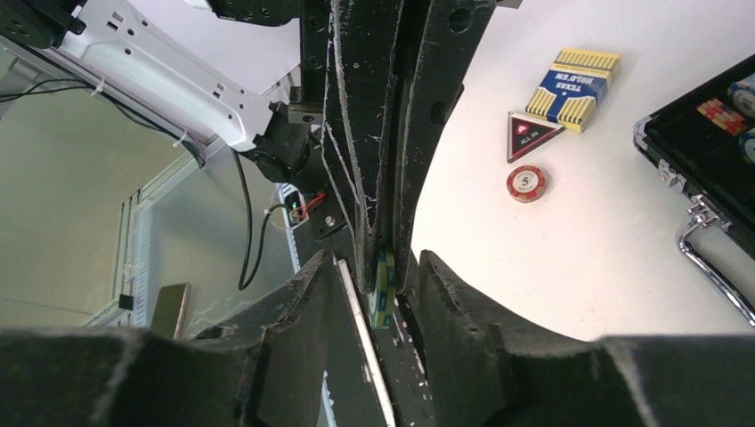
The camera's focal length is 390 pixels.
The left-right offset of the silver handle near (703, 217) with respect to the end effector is 27.6 centimetres to the right.
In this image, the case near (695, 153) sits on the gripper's right.
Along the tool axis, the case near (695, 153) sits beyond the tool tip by 16.6 centimetres.
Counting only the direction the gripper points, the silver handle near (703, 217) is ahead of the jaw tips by 11.9 centimetres.
